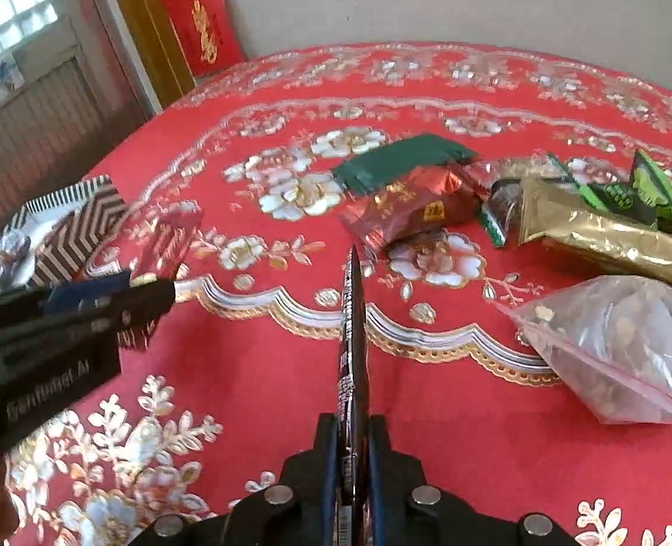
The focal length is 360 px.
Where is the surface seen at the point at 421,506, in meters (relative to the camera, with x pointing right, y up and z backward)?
(0.018, -0.048, -0.063)

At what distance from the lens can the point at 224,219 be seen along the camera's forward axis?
244 mm

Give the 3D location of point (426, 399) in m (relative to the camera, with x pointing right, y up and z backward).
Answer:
(0.036, -0.049, -0.134)

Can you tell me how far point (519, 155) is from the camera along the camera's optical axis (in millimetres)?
238

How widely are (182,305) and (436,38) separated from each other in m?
0.60

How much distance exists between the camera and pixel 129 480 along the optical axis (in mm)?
129

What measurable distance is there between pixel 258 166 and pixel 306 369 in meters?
0.19

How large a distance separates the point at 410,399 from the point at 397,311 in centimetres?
4.4

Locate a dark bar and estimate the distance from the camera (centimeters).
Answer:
(351, 379), 11.0 centimeters

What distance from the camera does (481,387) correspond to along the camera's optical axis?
5.17 inches

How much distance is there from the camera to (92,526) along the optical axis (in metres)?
0.11

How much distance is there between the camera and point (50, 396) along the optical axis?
0.231ft

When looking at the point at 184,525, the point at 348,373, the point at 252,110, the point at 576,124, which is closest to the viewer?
the point at 184,525

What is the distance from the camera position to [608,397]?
87 millimetres

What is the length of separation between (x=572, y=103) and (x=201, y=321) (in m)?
0.41

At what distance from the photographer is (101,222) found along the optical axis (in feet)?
0.91

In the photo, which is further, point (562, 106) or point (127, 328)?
point (562, 106)

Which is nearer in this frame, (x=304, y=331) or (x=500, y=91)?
(x=304, y=331)
